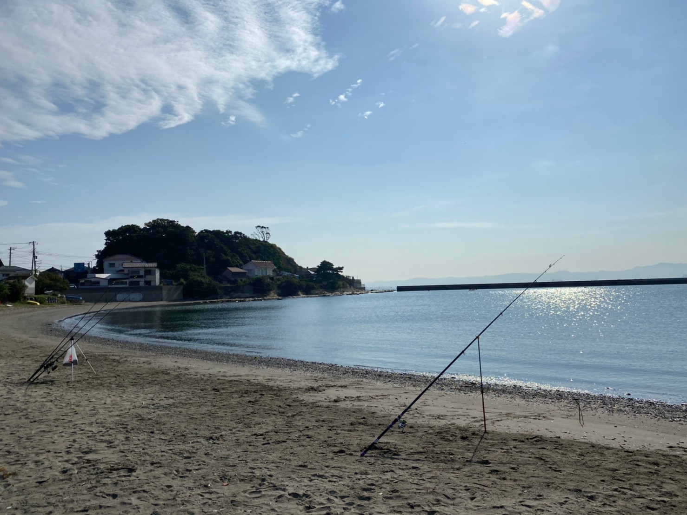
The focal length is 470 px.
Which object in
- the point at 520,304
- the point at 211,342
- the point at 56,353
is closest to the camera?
the point at 56,353

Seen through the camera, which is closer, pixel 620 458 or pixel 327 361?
pixel 620 458

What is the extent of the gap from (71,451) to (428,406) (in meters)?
6.62

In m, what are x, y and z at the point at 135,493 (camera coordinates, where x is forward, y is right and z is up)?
(4.87, -2.17, -2.47)

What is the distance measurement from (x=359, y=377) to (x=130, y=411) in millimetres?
7733

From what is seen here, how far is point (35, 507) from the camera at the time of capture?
14.8 feet

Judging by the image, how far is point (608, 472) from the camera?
18.8ft

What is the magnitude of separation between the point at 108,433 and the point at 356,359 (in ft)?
47.2

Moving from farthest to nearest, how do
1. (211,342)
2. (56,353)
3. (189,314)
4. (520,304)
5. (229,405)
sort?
(520,304) → (189,314) → (211,342) → (56,353) → (229,405)

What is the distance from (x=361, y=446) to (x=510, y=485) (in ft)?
7.12

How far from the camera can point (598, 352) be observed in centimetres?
2114

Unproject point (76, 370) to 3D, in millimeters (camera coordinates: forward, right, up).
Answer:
(13416, -7661, -3264)

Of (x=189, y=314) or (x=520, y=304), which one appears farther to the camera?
(x=520, y=304)

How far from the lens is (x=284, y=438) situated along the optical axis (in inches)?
275

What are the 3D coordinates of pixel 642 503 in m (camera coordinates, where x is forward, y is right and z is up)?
(4.77, 3.06, -2.52)

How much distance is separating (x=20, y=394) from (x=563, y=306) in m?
71.6

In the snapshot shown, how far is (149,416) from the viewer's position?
814 centimetres

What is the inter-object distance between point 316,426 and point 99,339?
24208 mm

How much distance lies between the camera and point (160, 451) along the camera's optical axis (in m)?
6.26

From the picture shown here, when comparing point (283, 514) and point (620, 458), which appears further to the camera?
point (620, 458)

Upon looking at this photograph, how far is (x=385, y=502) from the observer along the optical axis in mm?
4745

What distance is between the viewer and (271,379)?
13.4 metres

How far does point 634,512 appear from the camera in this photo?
4562mm
